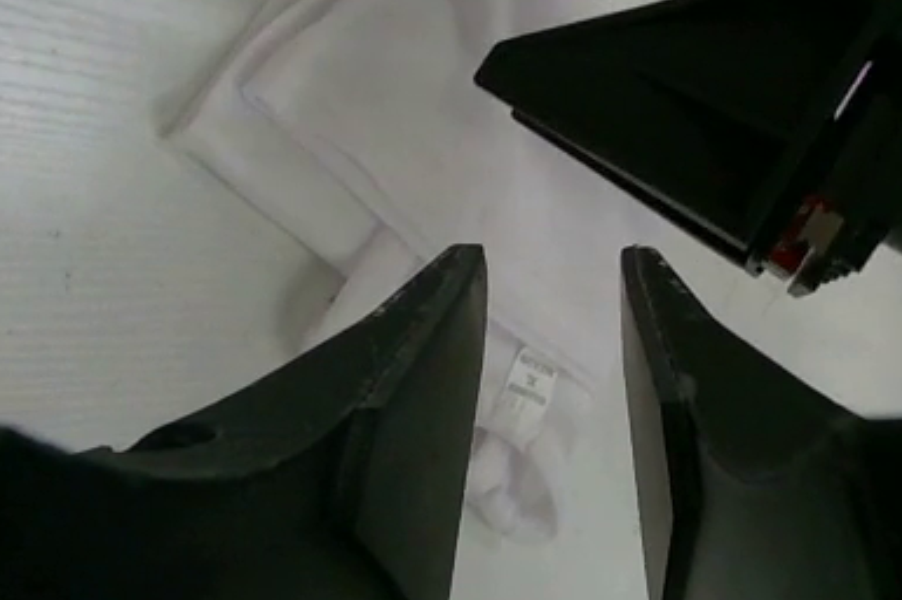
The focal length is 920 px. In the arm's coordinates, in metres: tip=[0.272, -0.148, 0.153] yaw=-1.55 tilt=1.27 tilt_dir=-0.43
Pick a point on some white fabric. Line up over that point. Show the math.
White fabric: at (347, 123)
Where the gripper would land: (110, 282)
Gap right in the picture ≈ 0.071 m
Gap up in the picture ≈ 0.052 m
Picture right, in the arm's axes = (cos(yaw), sin(yaw)) = (cos(-1.55), sin(-1.55)) = (0.021, -1.000)
Picture up, in the arm's axes = (-sin(yaw), cos(yaw)) = (1.000, 0.021)
Move = gap right · picture right + gap up · picture up = 0.071 · (0.021, -1.000) + 0.052 · (1.000, 0.021) = (0.053, -0.070) m
Target = tip + move = (0.272, -0.148) + (0.053, -0.070) = (0.325, -0.218) m
Distance to move = √(0.053² + (-0.070)²) = 0.088 m
Lined up to begin with (within 0.02 m)? 0.088 ≥ 0.02, so no
